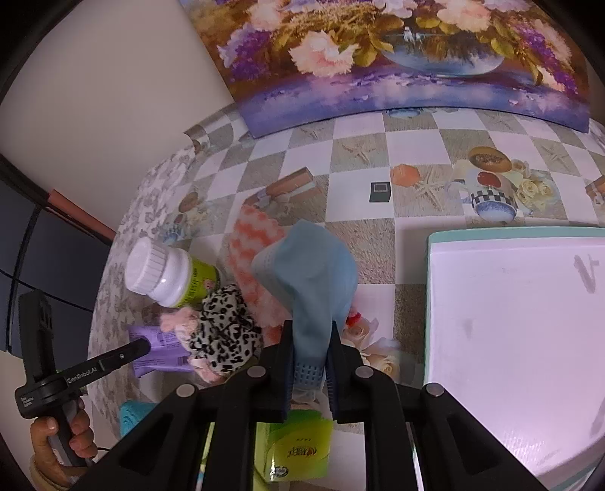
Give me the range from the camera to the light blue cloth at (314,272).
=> 10.8 cm.
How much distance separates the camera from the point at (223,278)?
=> 24.1 cm.
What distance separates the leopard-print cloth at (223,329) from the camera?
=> 16.4 cm.
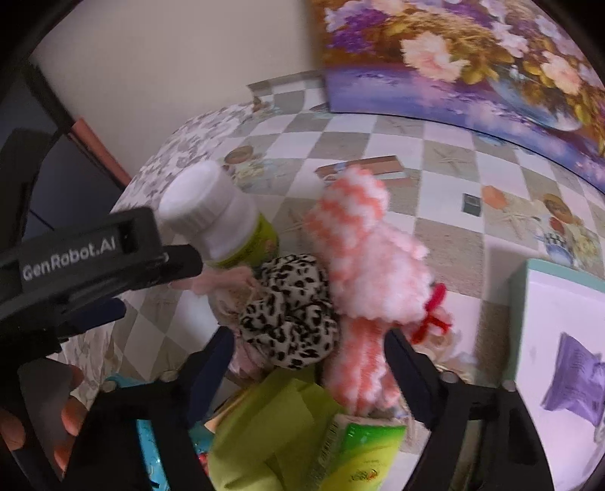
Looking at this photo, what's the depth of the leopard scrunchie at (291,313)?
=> 12.8 cm.
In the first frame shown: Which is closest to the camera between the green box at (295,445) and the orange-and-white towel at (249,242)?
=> The green box.
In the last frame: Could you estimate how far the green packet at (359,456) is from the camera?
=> 9.2 cm.
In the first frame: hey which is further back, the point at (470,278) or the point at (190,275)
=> The point at (190,275).
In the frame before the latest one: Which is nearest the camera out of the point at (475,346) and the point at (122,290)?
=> The point at (475,346).
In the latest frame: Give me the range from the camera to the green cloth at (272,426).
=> 9.4 cm.
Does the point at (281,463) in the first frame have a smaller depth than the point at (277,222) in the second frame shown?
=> Yes.
